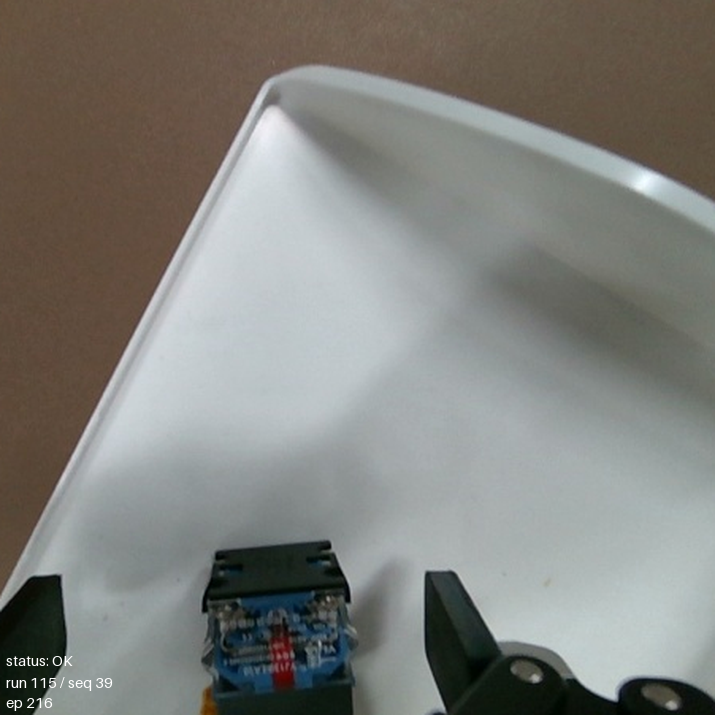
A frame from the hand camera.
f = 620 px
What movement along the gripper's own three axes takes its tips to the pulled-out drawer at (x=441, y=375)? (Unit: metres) right 0.054, up 0.055 and forward 0.010
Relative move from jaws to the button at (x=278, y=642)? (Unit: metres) right 0.009, down 0.004 and back 0.022
